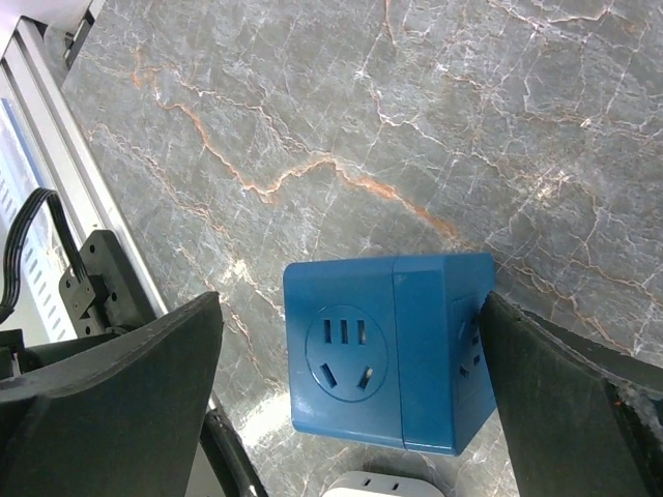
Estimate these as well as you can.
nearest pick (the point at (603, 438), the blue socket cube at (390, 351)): the point at (603, 438)
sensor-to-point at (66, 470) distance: 0.07m
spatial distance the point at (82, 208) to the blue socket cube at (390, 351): 0.29m
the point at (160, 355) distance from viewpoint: 0.10m
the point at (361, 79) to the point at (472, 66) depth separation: 0.03m
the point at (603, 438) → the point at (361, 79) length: 0.18m
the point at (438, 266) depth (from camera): 0.13m
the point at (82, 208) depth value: 0.33m
